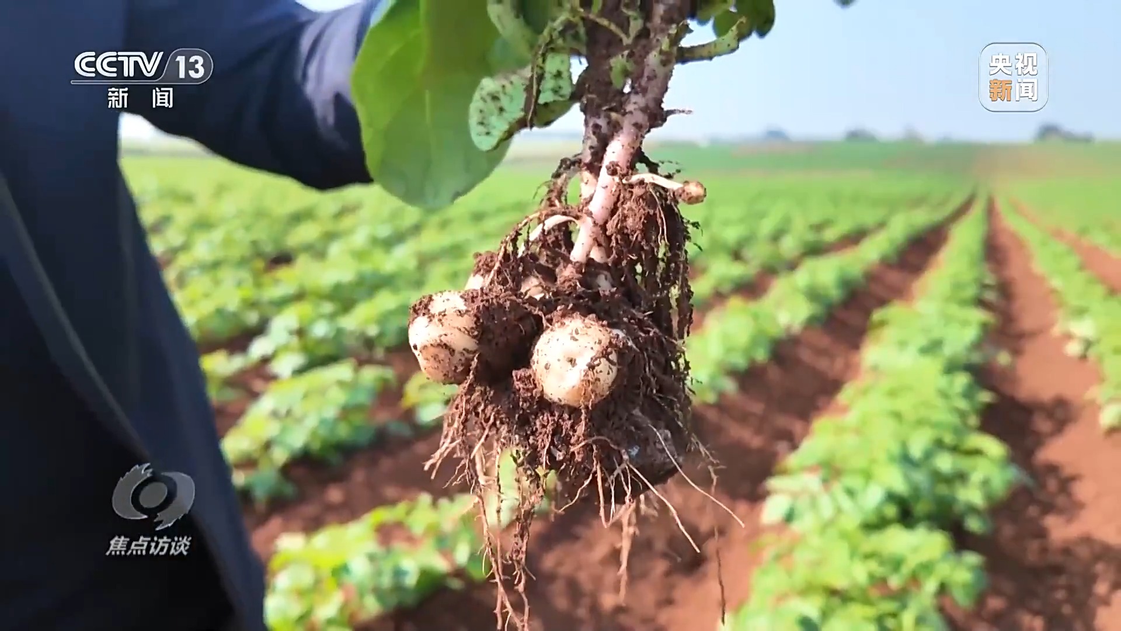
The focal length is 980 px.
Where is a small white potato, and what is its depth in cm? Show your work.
Pixel: (576, 361)
Edges: (546, 398), (605, 326)
Size in the image = √((605 − 546)² + (398 − 326)²) = 93 px
Actual size ≈ 4.8 cm
Distance = focal length × actual size ÷ size in the image = 980 × 4.8 ÷ 93 = 50.6 cm
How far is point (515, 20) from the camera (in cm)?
51.7
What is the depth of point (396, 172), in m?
0.581
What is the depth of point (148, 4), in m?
0.726
